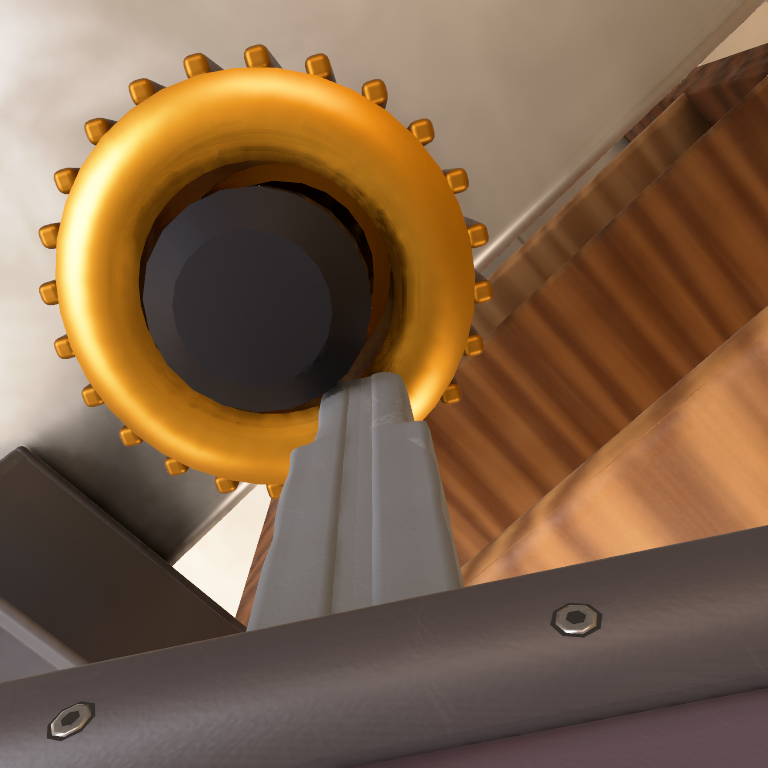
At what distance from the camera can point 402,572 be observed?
0.096m

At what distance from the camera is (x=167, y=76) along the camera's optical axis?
268 millimetres

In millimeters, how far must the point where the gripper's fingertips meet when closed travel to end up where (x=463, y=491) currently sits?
575

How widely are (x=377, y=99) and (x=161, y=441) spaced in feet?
0.343

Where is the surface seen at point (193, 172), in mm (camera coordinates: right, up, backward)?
(-47, 52, -170)

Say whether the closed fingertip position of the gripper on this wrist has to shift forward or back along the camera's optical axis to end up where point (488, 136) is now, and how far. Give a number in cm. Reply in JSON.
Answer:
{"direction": "forward", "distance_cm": 9.2}

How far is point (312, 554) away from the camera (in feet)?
0.347

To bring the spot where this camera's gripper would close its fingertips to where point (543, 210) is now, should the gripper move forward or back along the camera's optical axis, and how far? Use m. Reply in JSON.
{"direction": "forward", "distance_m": 0.105}

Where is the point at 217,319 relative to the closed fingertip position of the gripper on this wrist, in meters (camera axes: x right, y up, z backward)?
(-0.034, 0.024, 0.028)

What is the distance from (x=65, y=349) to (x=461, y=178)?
0.112m

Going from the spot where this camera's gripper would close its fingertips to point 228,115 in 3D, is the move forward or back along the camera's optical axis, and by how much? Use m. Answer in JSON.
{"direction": "back", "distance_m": 0.022}

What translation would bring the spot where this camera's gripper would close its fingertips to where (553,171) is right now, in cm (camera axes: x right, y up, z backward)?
(7.2, 9.5, -9.6)

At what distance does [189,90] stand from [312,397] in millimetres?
78

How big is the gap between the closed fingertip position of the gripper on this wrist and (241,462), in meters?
0.038

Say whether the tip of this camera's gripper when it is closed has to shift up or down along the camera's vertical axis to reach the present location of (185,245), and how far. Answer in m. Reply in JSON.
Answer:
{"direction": "up", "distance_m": 0.040}

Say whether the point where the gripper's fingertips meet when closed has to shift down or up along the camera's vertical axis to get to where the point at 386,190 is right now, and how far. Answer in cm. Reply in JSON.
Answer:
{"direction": "up", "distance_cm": 5.6}

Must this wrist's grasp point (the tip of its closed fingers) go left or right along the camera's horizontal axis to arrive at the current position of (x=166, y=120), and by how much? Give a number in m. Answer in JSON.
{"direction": "left", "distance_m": 0.048}

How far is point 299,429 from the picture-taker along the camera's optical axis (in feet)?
0.614

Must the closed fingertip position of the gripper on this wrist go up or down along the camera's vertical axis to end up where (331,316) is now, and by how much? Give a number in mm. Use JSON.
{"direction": "up", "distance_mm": 24}

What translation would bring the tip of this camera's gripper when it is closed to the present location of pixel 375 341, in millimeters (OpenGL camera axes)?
(1, 22, -17)
